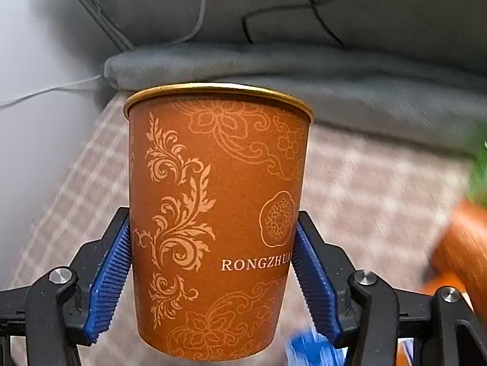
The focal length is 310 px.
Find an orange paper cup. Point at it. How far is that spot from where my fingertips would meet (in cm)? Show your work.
Where the fingertips would meet: at (211, 222), depth ≈ 12.9 cm
Orange paper cup: at (217, 156), depth ≈ 7.3 cm
Ahead = object depth − fingertip depth = 7.3 − 12.9 = -5.6 cm
Right of the fingertips ≈ 0.1 cm
Down from the fingertips ≈ -3.2 cm
Total distance = √(ahead² + right² + down²) = √((-5.6)² + 0.1² + (-3.2)²) = 6.5 cm
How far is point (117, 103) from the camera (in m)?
0.45
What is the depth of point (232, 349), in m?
0.07
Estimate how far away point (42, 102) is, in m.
0.43
